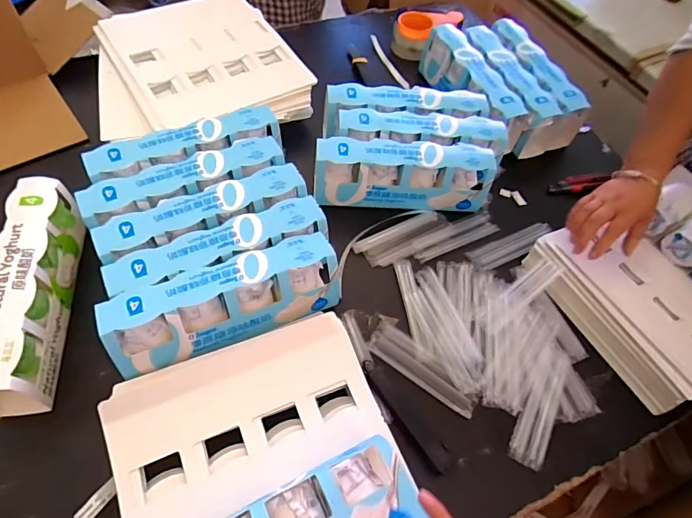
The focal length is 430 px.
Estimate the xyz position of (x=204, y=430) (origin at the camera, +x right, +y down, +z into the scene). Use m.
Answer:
(-0.152, 0.184, 0.463)

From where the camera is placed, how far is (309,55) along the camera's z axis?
90.8cm

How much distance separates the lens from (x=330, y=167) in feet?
2.062

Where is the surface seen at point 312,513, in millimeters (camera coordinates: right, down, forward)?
(-31, 229, 388)

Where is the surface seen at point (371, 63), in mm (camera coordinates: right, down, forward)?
(53, -403, 889)

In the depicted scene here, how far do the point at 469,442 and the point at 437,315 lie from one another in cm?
16.2

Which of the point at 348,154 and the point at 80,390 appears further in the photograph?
the point at 348,154

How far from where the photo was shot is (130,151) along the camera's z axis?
587mm

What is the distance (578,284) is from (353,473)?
1.346 ft

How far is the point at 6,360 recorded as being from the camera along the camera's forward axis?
1.417 feet

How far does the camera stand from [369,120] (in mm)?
663

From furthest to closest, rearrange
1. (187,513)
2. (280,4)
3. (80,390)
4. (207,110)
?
(280,4), (207,110), (80,390), (187,513)

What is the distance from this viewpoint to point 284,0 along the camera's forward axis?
42.80 inches

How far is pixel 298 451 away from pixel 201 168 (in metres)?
0.380

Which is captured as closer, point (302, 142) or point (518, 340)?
point (518, 340)

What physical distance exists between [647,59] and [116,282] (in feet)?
3.984

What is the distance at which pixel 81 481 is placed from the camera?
460 mm

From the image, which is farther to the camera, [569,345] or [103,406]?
[569,345]

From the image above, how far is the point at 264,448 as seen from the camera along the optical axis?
466 mm

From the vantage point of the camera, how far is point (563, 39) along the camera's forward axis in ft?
3.850

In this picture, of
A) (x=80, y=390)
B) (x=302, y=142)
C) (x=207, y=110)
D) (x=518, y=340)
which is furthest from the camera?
(x=302, y=142)

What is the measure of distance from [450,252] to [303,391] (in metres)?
0.318

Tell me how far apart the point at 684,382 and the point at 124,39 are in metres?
0.974
